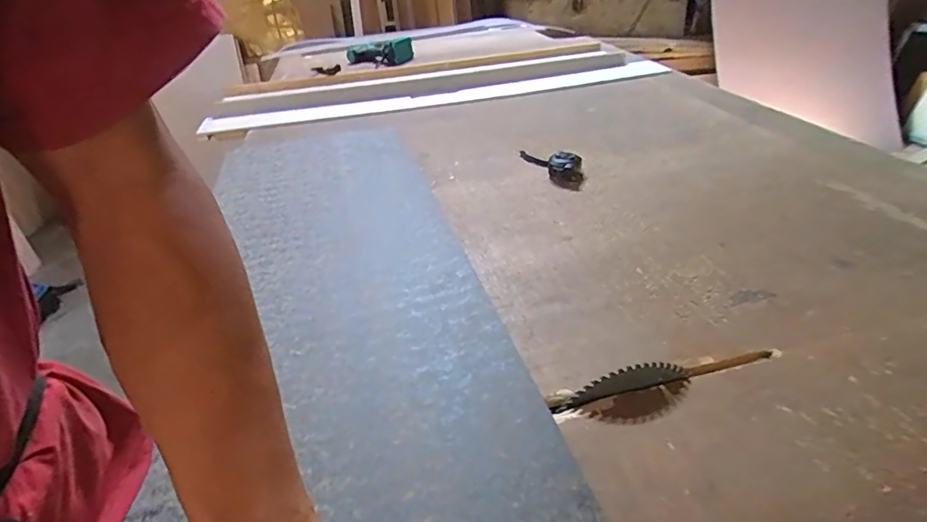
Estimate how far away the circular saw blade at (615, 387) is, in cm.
48.6
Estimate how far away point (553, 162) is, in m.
0.92
